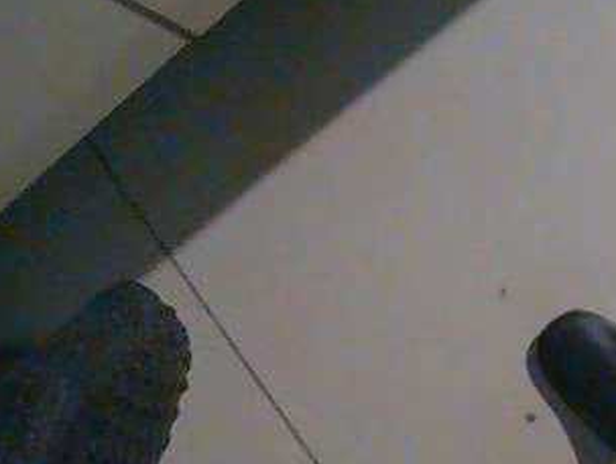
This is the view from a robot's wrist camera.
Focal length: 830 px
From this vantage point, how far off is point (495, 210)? 613 millimeters.
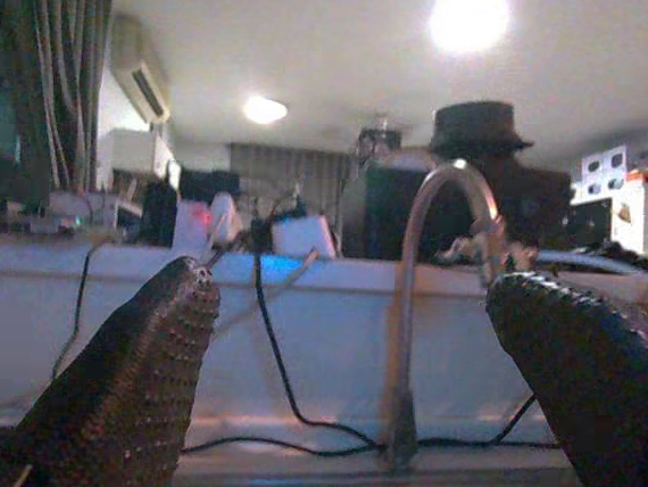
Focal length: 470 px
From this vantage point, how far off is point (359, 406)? 554 millimeters.
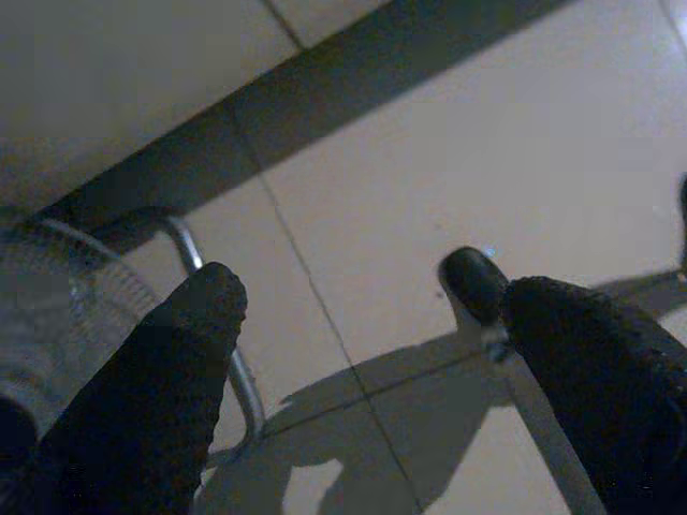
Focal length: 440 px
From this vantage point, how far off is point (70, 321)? 472 millimeters.
